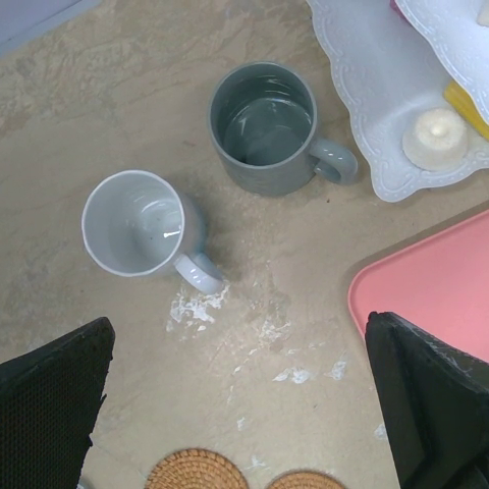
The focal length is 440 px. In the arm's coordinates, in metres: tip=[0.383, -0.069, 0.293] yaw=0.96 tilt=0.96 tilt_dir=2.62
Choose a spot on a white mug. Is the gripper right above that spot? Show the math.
White mug: at (144, 226)
Where the gripper would land: (296, 309)
Error right in the picture: about -0.152 m
Error up in the picture: about 0.081 m
Picture right, in the arm's axes = (cos(yaw), sin(yaw)) = (cos(0.96), sin(0.96)) = (0.574, 0.819)
Picture up, in the arm's axes = (-sin(yaw), cos(yaw)) = (-0.819, 0.574)
Move = error right * picture right + error up * picture up = -0.152 * (0.574, 0.819) + 0.081 * (-0.819, 0.574) = (-0.154, -0.078) m
Goal = tip + move = (0.383, -0.069) + (-0.154, -0.078) = (0.229, -0.147) m
Length of the move = sqrt((-0.154)^2 + (-0.078)^2) = 0.173 m
Lined up (within 0.02 m)? 0.173 >= 0.02, so no
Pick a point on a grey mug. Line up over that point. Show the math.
Grey mug: at (264, 121)
Where the gripper would land: (296, 309)
Error right in the picture: about -0.029 m
Error up in the picture: about 0.177 m
Picture right, in the arm's axes = (cos(yaw), sin(yaw)) = (cos(0.96), sin(0.96)) = (0.574, 0.819)
Picture up, in the arm's axes = (-sin(yaw), cos(yaw)) = (-0.819, 0.574)
Move = error right * picture right + error up * picture up = -0.029 * (0.574, 0.819) + 0.177 * (-0.819, 0.574) = (-0.162, 0.078) m
Goal = tip + move = (0.383, -0.069) + (-0.162, 0.078) = (0.221, 0.009) m
Length of the move = sqrt((-0.162)^2 + 0.078^2) = 0.180 m
Already lined up (within 0.02 m)? 0.180 >= 0.02, so no
